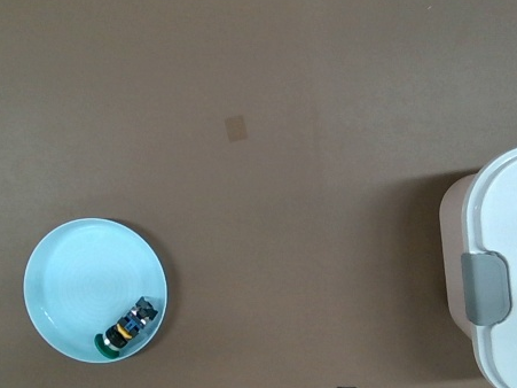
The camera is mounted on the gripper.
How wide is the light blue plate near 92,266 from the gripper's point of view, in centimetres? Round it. 18 centimetres or so.
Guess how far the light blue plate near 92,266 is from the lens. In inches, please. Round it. Maybe 22 inches.
